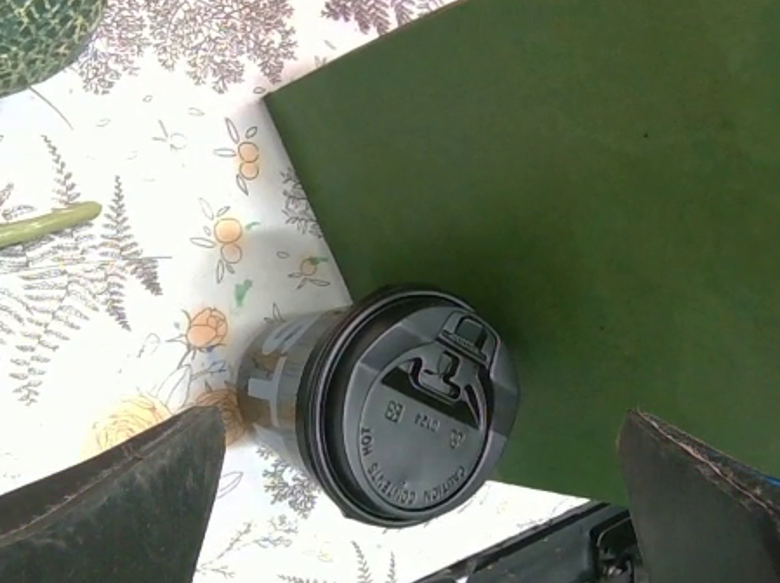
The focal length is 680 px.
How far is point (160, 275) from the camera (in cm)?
27.9
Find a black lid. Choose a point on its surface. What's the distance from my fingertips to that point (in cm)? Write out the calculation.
Where the fingertips would meet: at (421, 427), depth ≈ 14.9 cm
Black lid: at (409, 399), depth ≈ 23.8 cm
Ahead = object depth - fingertip depth = 23.8 - 14.9 = 8.9 cm
Right of the fingertips ≈ -0.5 cm
Down from the fingertips ≈ 0.1 cm
Total distance = sqrt(ahead^2 + right^2 + down^2) = sqrt(8.9^2 + (-0.5)^2 + 0.1^2) = 8.9 cm
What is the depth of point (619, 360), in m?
0.24
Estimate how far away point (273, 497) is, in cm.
32.0
